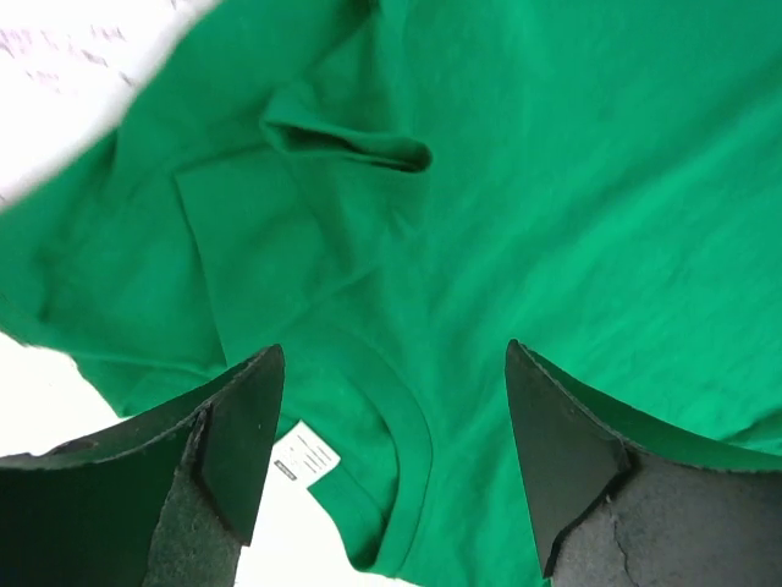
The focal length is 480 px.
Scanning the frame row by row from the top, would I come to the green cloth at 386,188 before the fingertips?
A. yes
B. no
A
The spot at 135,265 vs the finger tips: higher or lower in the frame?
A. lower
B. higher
B
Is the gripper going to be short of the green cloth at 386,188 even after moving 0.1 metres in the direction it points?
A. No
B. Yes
A
